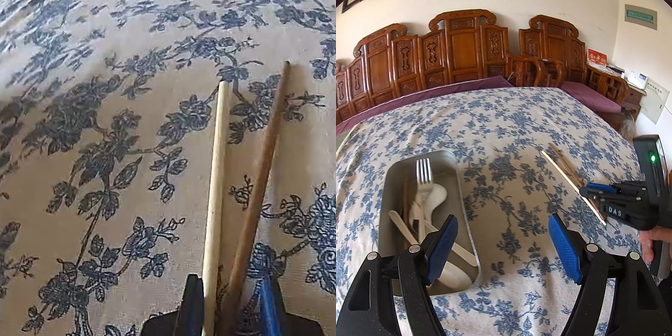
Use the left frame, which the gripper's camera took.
**Question:** Which is farther from the spot the photo was taken from, point (127, 6) or point (241, 251)?
**Answer:** Point (127, 6)

**Question:** Which is farther from the spot the photo was taken from, point (311, 149) or point (154, 307)?
**Answer:** Point (311, 149)

**Question:** Which is farther from the spot the photo was taken from, point (268, 268) or point (264, 304)?
**Answer:** Point (268, 268)

**Question:** Tell me the distance from the camera to point (205, 5).
**Answer:** 279 mm

**Question:** Based on this photo, what's the distance between point (241, 251) and point (268, 268)?
**Answer:** 13 mm

